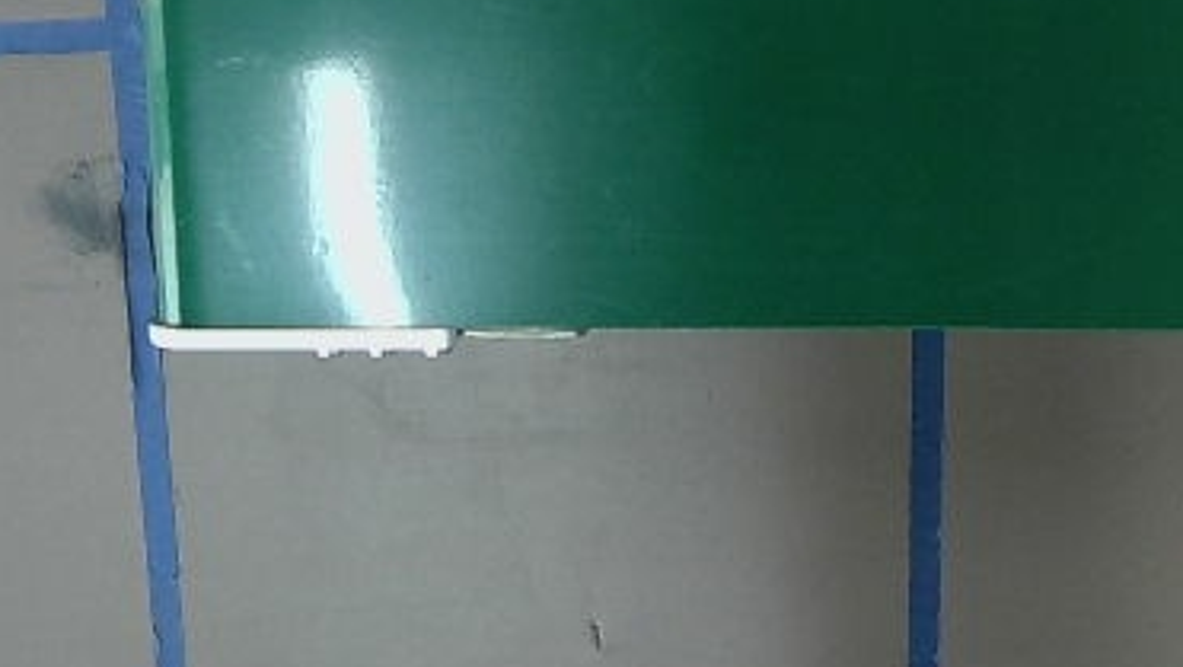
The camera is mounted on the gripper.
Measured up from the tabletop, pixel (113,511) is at 0.000 meters.
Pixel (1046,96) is 0.069 meters above the tabletop.
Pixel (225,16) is 0.070 meters above the tabletop.
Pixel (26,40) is 0.000 meters above the tabletop.
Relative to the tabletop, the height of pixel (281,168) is 0.070 meters.
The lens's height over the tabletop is 0.443 meters.
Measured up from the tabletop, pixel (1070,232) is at 0.070 meters.
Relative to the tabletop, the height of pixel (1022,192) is 0.069 meters.
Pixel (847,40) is 0.068 meters above the tabletop.
